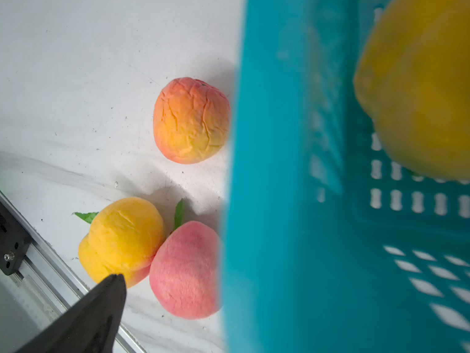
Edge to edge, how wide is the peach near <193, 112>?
Approx. 6 cm
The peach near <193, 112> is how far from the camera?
Approx. 16 cm
